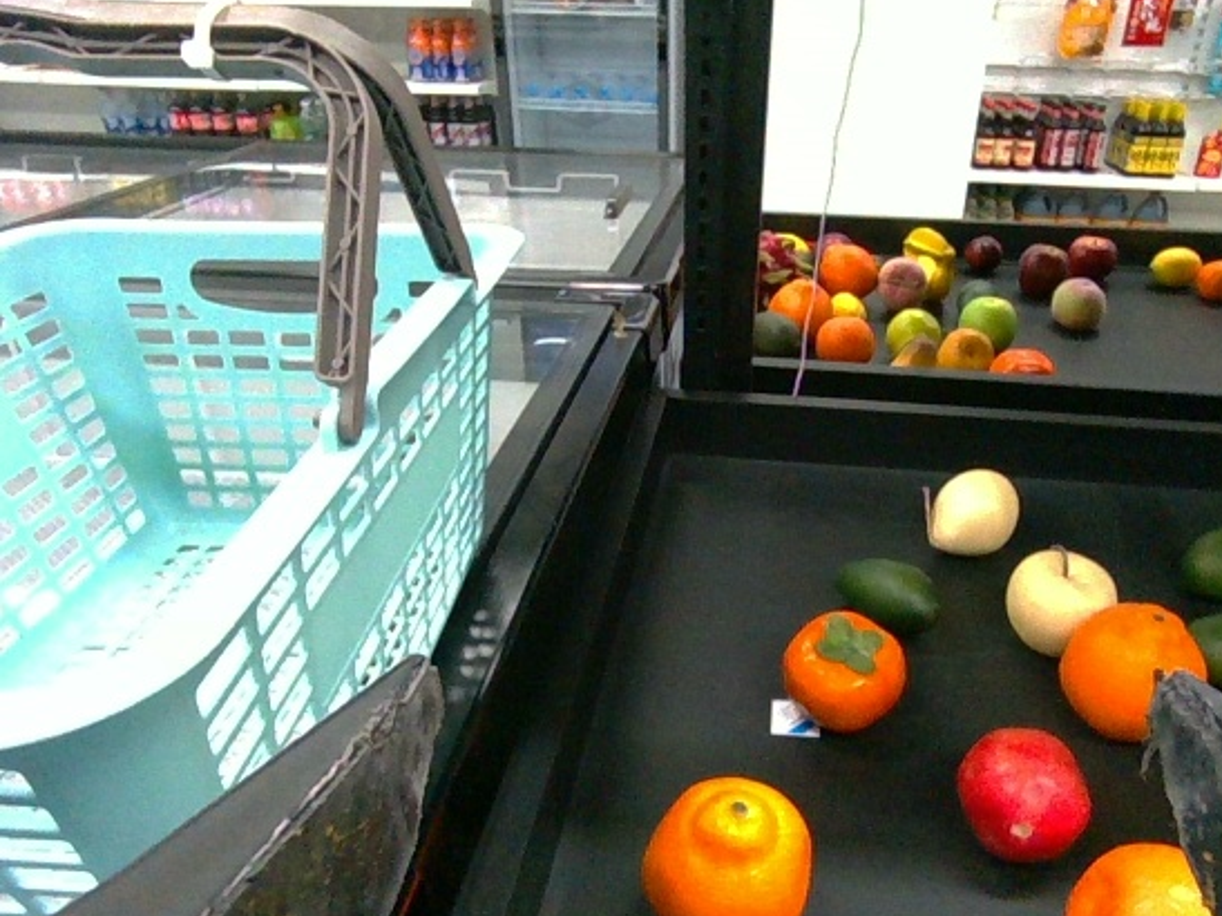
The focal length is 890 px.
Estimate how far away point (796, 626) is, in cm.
72.9
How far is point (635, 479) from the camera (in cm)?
79.2
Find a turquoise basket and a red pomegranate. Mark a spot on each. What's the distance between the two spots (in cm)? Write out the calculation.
Turquoise basket: pixel (202, 474), depth ≈ 54.5 cm
Red pomegranate: pixel (1024, 794), depth ≈ 51.4 cm
Difference in the image plane ≈ 52.9 cm
Depth difference = 54.5 − 51.4 = 3.1 cm
Straight-line distance = √(difference in the image plane² + depth difference²) = √(52.9² + 3.1²) = 53.0 cm
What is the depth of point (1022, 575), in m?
0.719
